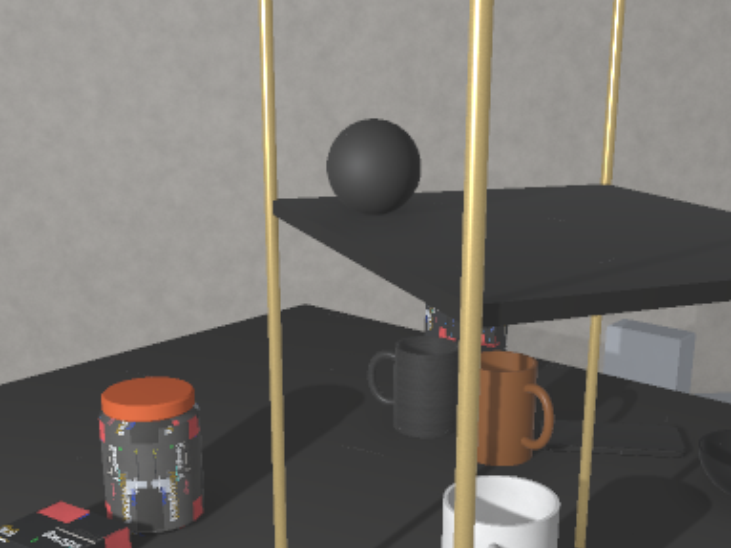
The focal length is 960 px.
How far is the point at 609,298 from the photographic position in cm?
40.3

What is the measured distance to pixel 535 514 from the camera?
717 mm

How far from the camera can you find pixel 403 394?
1074 millimetres

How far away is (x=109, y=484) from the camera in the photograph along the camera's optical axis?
85.3 cm

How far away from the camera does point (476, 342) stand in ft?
1.243

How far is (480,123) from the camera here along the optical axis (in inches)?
14.16

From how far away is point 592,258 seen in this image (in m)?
0.468

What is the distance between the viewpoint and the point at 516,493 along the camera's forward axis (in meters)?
0.725

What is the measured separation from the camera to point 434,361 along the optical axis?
1.053m

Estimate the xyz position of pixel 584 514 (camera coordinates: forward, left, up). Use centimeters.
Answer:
(79.8, -18.6, -20.3)
